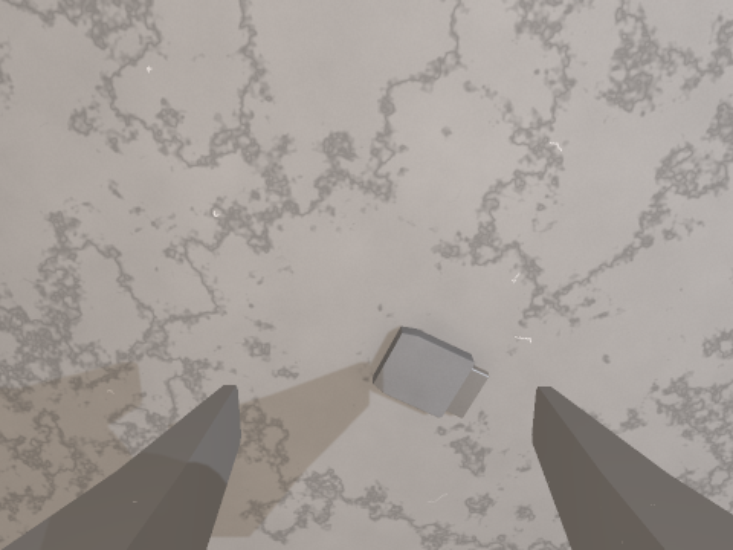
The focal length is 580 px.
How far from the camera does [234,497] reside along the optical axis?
25.0 centimetres

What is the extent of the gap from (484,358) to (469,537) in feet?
0.289

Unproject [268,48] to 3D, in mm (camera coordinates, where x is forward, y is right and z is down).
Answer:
(193, -33, -76)

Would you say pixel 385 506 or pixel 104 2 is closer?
pixel 104 2

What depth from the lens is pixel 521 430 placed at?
0.239 metres

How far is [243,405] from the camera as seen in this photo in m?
0.236

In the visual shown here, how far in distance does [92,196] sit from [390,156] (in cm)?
10.8

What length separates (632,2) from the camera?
0.187 meters

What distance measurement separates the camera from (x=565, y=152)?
20.3 centimetres

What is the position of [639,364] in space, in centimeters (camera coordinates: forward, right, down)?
(22.9, 10.9, 3.6)

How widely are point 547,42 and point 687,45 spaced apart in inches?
1.85

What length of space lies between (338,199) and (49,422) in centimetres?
15.2

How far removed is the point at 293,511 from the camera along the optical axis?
0.828 ft

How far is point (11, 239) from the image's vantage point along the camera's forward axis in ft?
0.702

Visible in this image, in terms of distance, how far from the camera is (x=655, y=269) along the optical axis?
0.216m

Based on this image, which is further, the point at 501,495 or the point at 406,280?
the point at 501,495
